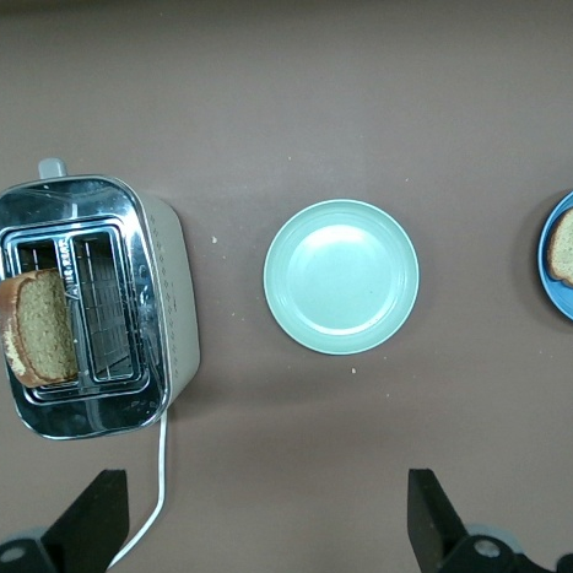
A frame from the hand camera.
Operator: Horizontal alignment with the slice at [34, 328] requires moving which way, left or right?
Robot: Left for the slice at [34, 328].
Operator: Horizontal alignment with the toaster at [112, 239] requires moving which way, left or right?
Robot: Left for the toaster at [112, 239].
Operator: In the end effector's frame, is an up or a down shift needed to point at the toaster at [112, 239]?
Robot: You'd move up.
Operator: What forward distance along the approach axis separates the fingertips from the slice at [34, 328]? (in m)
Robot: 0.256 m more.
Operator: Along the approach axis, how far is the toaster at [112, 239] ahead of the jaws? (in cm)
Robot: Roughly 28.1 cm.
